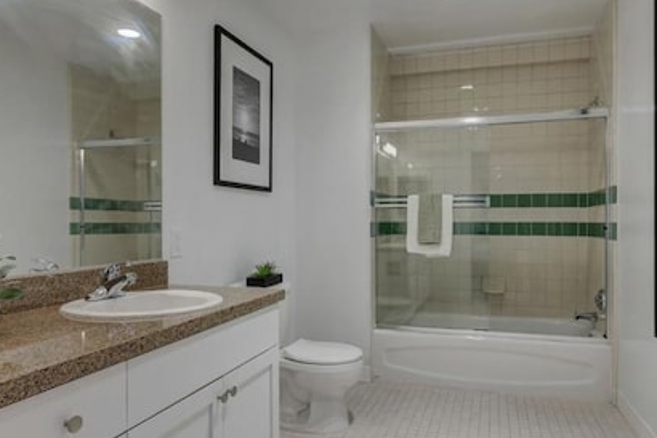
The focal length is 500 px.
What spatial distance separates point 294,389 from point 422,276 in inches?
51.9

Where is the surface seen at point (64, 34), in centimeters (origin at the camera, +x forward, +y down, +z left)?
(165, -60, 86)

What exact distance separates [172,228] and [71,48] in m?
0.77

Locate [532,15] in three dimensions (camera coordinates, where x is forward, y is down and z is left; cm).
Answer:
(315, -129, -130)

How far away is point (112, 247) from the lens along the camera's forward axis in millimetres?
1819

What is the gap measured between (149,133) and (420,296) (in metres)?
2.24

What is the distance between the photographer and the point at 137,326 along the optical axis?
4.06ft

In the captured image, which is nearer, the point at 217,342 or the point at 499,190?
the point at 217,342

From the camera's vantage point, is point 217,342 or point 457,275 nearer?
point 217,342

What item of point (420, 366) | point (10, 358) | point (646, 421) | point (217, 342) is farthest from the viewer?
point (420, 366)

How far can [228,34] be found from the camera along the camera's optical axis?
8.27 ft

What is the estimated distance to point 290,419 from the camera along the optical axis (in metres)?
2.62

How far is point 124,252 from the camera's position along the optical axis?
73.5 inches

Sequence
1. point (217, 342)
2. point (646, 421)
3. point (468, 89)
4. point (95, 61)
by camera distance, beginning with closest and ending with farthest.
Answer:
point (217, 342)
point (95, 61)
point (646, 421)
point (468, 89)

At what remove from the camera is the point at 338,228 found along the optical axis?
10.9ft

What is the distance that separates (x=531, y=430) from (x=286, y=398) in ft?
4.22

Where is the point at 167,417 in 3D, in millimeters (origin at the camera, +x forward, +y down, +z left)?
(1245, 494, 400)

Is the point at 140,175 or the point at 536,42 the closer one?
the point at 140,175

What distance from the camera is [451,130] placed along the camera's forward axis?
3413 millimetres

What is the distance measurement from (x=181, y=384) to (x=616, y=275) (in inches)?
97.5

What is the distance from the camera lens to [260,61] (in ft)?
9.48

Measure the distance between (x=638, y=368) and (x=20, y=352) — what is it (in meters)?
2.60

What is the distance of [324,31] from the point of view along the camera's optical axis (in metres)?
3.36
